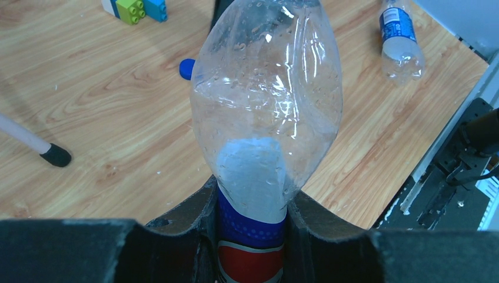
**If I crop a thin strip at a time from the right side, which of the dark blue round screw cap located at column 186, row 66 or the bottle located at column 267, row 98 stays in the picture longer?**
The dark blue round screw cap

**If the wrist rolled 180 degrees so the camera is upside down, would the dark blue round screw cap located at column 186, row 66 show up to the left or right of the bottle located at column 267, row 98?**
Right

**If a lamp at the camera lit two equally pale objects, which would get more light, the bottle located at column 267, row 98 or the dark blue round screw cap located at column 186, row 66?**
The bottle

